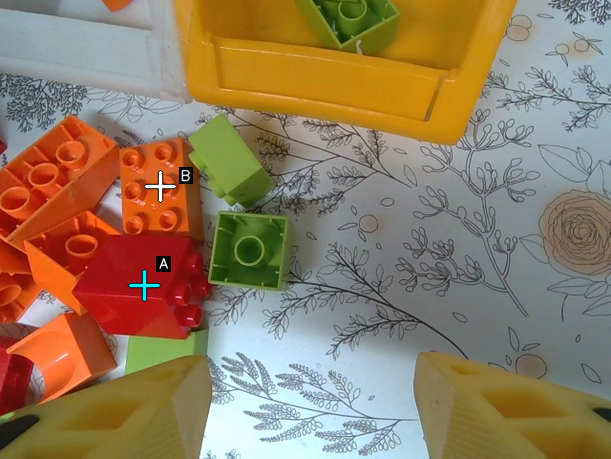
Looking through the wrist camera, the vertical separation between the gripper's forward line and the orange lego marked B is 1.7 cm up.
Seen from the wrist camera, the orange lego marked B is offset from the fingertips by 6.8 cm to the left.
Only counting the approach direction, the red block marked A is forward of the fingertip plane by 5.2 cm.
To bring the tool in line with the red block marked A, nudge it left.
